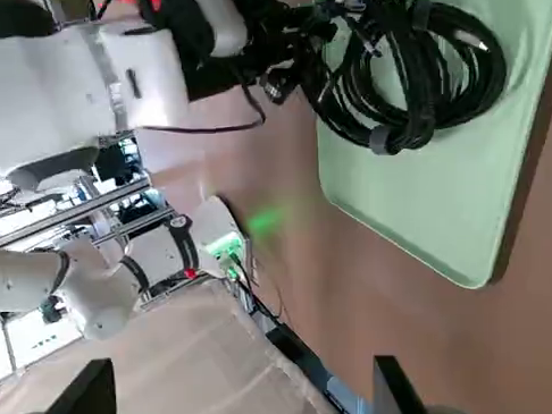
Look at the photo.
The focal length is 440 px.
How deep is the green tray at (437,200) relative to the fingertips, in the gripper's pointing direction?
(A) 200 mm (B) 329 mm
(B)
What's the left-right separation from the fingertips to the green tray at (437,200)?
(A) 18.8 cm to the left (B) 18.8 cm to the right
(B)
